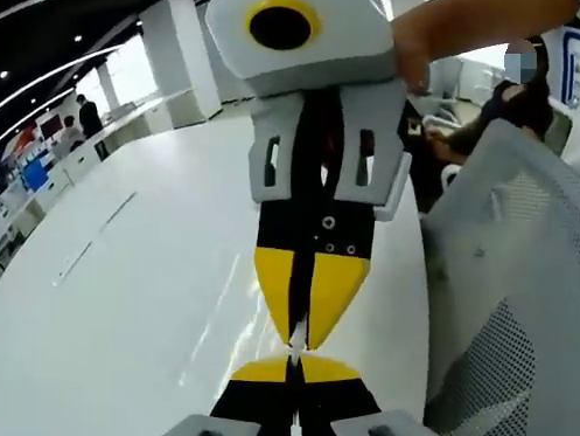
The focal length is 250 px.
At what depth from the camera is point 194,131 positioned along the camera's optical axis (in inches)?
31.18

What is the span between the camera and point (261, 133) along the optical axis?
126 mm

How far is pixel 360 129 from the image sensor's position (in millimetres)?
105

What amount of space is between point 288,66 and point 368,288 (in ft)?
0.679

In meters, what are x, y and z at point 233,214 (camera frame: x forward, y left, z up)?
(0.362, 0.083, 0.006)

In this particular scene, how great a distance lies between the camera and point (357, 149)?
0.348 ft

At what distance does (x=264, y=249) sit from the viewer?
120mm

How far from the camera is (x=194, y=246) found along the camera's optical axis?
323mm

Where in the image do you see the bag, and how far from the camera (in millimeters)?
[297, 337], 115 millimeters

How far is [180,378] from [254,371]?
0.526 feet

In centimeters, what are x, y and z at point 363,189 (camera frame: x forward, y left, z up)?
(10.4, -3.2, 1.2)

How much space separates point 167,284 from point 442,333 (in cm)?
31.3

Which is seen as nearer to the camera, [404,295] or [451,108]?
[404,295]

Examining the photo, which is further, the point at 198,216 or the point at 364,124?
the point at 198,216

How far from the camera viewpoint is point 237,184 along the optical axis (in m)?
0.432

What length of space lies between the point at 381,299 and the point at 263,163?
0.566 feet

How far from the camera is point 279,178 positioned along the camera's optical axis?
0.397 feet

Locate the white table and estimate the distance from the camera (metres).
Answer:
(120, 310), 0.251 metres

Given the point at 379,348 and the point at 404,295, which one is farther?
the point at 404,295
